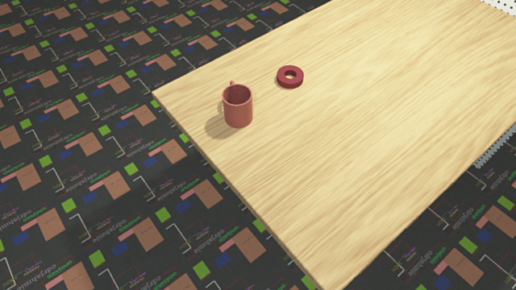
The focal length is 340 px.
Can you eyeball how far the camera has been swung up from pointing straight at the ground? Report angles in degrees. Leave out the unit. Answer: 36
